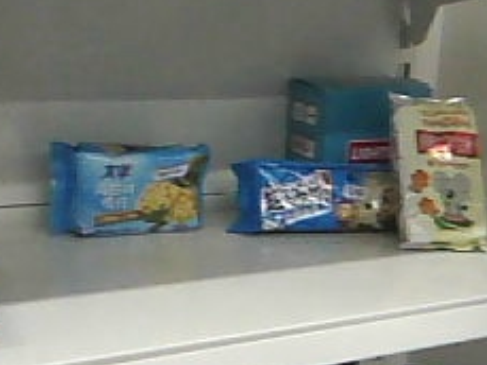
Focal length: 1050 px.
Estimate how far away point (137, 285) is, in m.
0.890
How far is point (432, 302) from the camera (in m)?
0.896
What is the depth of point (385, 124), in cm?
111.2
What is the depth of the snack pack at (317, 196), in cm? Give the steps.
Actual size ≈ 16.8 cm
Edges: (239, 196), (396, 196)
Size in the image = 396 - 239 = 157 px
Distance = focal length * actual size / size in the image = 1050 * 16.8 / 157 = 112.4 cm
